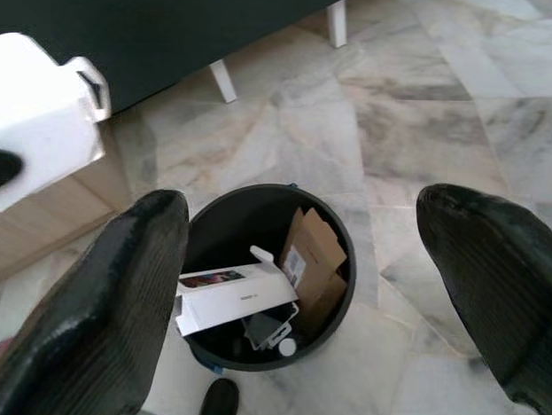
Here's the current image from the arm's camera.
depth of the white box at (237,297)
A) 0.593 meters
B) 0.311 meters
A) 0.593 meters
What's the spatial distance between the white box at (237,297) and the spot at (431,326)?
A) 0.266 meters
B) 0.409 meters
B) 0.409 meters
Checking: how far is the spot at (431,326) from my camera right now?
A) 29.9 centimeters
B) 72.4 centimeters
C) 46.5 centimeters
B) 72.4 centimeters
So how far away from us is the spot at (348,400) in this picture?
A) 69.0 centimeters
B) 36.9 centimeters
A) 69.0 centimeters
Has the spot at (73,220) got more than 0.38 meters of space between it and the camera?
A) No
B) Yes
B) Yes
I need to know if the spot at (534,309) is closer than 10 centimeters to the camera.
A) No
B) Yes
B) Yes
